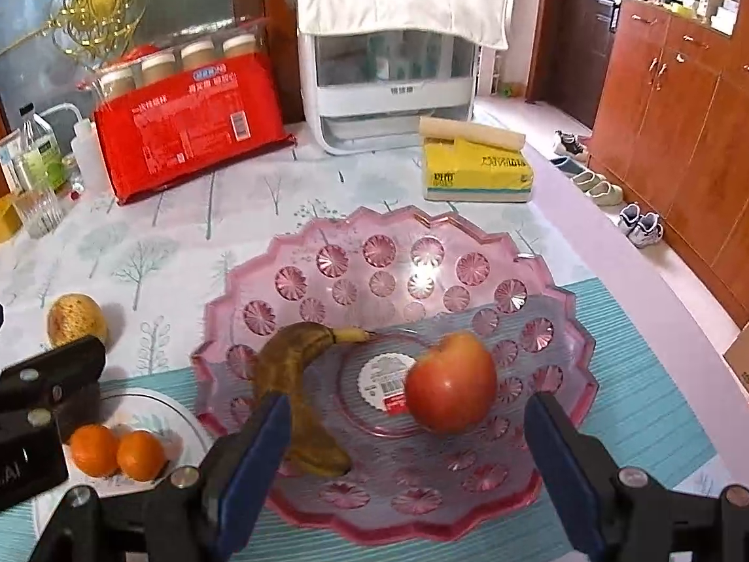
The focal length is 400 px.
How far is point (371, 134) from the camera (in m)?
0.571
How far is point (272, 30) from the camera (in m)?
0.550
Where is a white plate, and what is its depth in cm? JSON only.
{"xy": [177, 417], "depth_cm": 27.7}
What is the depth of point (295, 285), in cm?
32.8
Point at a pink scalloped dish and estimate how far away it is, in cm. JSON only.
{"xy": [399, 239], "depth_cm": 35.9}
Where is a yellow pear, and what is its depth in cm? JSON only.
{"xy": [74, 319], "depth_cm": 27.5}
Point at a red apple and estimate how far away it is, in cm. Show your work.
Pixel: (451, 383)
Edge pixels: (412, 415), (492, 358)
Size in pixels = √((492 - 412)² + (415 - 358)²) = 98 px
True size ≈ 6.4 cm
Depth = focal length × true size / size in pixels = 400 × 6.4 / 98 = 26.1 cm
